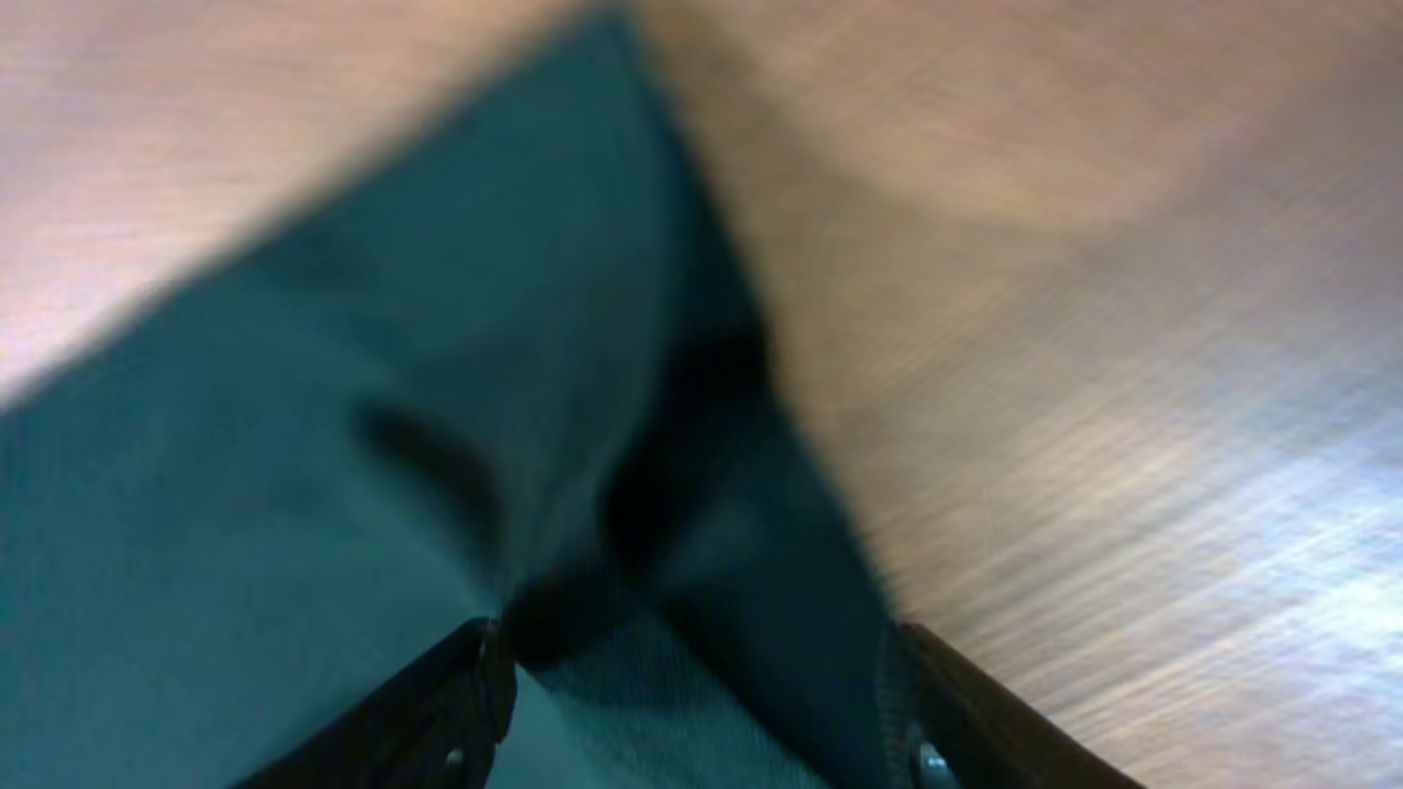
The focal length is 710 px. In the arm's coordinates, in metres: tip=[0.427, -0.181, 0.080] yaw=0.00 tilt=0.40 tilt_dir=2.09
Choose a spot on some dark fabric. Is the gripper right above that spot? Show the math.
Dark fabric: at (435, 419)
Spot straight below the gripper: (768, 502)
Gap right in the image ≈ -0.095 m
Gap up in the image ≈ 0.017 m
Image right, in the arm's axes = (cos(yaw), sin(yaw)) = (cos(0.00), sin(0.00)) = (1.000, 0.000)
Image up, in the arm's axes = (-sin(yaw), cos(yaw)) = (0.000, 1.000)
Move = gap right × image right + gap up × image up = -0.095 × (1.000, 0.000) + 0.017 × (0.000, 1.000) = (-0.095, 0.017) m
Goal = tip + move = (0.427, -0.181) + (-0.095, 0.017) = (0.332, -0.164) m
Distance to move = √((-0.095)² + 0.017²) = 0.097 m
Lined up (within 0.02 m)? 0.097 ≥ 0.02, so no
